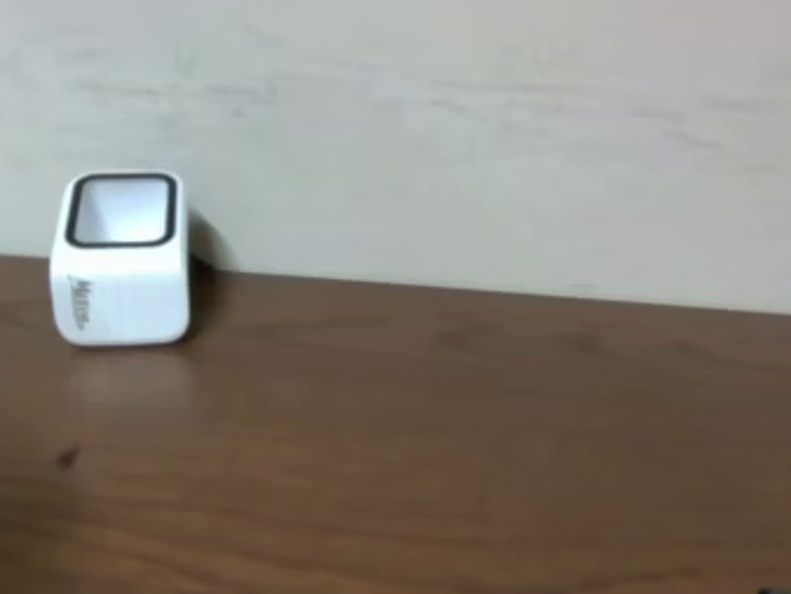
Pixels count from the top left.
Tell me how wide the white barcode scanner is. Give it in m.
Answer:
0.087m.
Estimate the camera's range to the white barcode scanner. Give it in m.
Answer:
0.487m.
